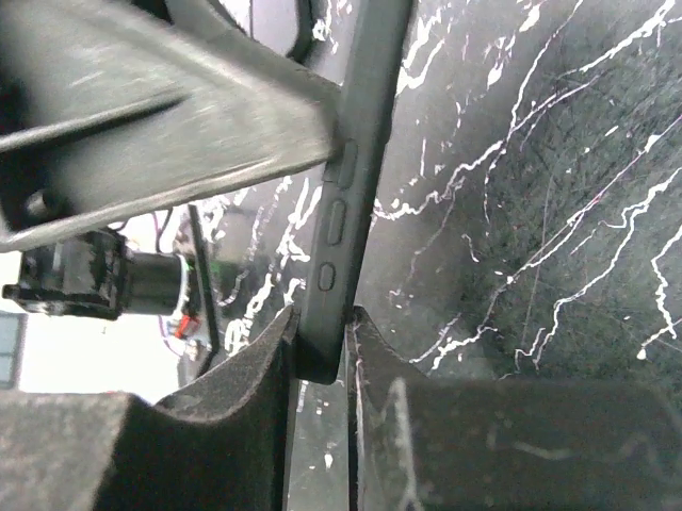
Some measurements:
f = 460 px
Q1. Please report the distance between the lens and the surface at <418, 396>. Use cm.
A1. 3.3 cm

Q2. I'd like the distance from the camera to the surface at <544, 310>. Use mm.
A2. 148 mm

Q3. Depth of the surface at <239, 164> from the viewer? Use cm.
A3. 10.7 cm

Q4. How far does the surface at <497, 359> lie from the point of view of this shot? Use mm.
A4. 161 mm

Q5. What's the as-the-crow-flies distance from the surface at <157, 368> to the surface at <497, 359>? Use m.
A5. 0.508 m

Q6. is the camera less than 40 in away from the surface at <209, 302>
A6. Yep

